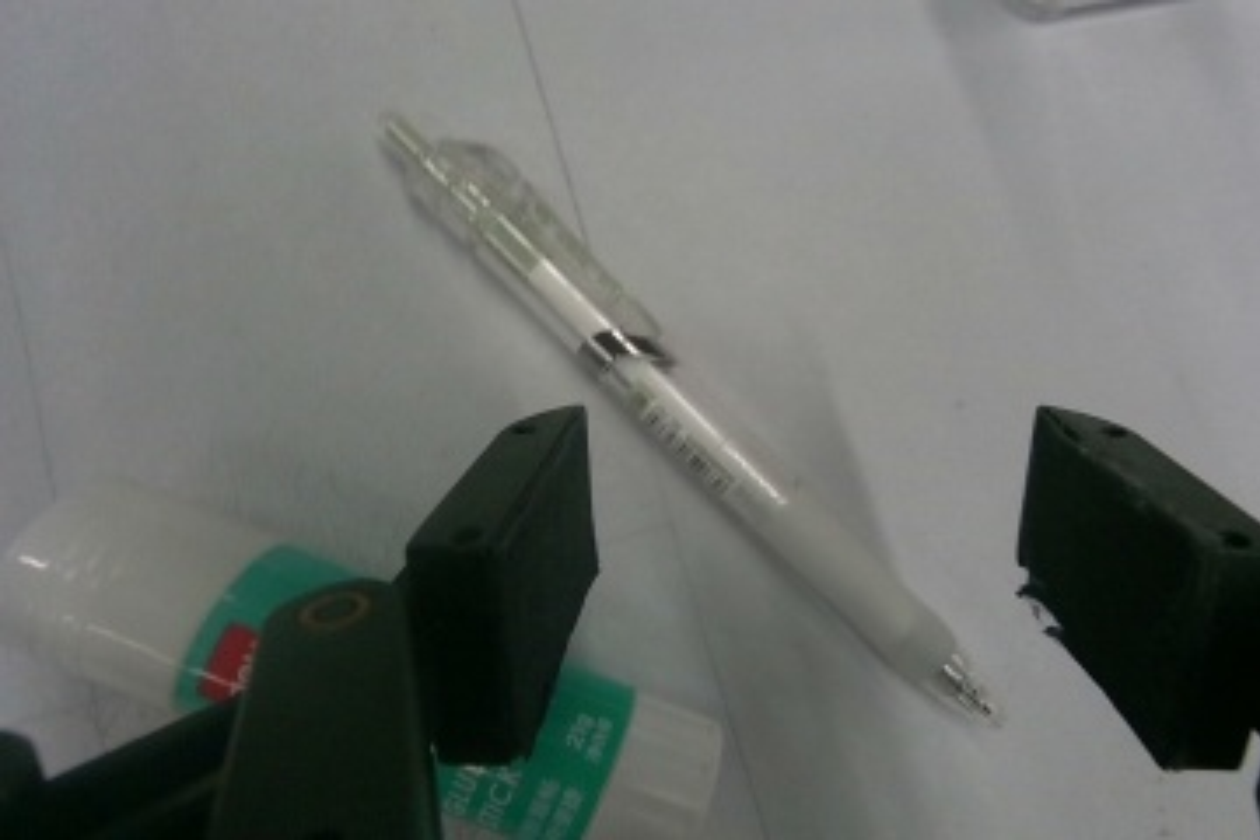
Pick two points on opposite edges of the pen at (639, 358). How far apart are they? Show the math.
Real size ≈ 15.1 cm
Opposite edges: (397, 116), (999, 717)
Size in pixels = sqrt((999 - 397)^2 + (717 - 116)^2) = 851 px
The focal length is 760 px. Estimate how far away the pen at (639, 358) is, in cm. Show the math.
Distance = focal length * real size / size in pixels = 760 * 15.1 / 851 = 13.5 cm
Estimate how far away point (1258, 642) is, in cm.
6.8
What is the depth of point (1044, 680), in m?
0.141
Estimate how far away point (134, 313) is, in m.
0.125
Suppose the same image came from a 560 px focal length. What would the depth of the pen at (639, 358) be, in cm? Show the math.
Distance = focal length * real size / size in pixels = 560 * 15.1 / 851 = 9.9 cm
